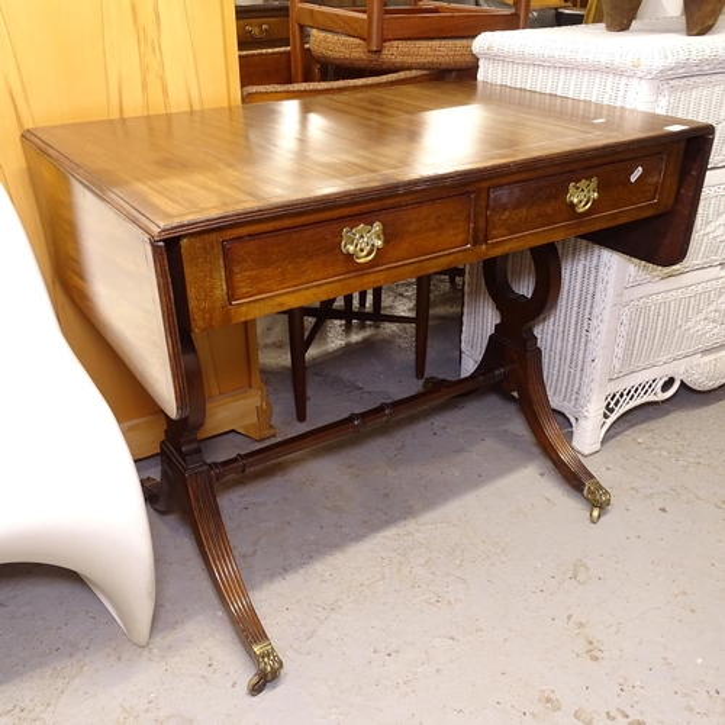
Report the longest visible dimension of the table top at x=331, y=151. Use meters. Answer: 0.93 m
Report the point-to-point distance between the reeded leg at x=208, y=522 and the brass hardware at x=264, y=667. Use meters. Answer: 0.25 m
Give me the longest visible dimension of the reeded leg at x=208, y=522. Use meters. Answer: 0.56 m
